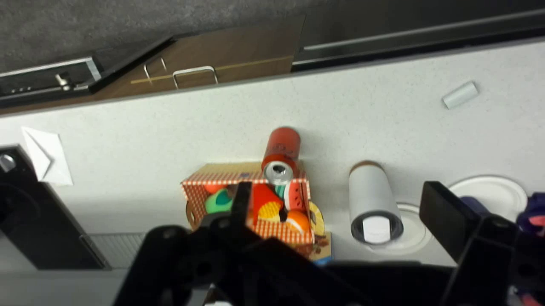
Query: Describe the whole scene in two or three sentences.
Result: A light speckled countertop stretches across the view, with dark and brown cabinet fronts and a grey floor beyond its edge. On it are a red can, a red-and-white checkered box filled with colourful food-shaped items, a white cylinder with a dark end, round white dishes and a small pale cylinder. Black gripper parts cover much of the bottom of the picture.
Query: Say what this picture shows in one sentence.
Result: A wrist or gripper camera looks over a pale countertop holding a red can, a checkered box of colourful toy-like food, a white and dark cylinder and a few other items.
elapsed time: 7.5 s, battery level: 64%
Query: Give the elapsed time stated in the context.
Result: 7.5 s
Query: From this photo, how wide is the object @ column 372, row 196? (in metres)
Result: 0.081 metres.
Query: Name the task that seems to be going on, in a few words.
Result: Possibly picking up or sorting tabletop items.
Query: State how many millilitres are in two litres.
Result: There are 2000 millilitres in two litres.
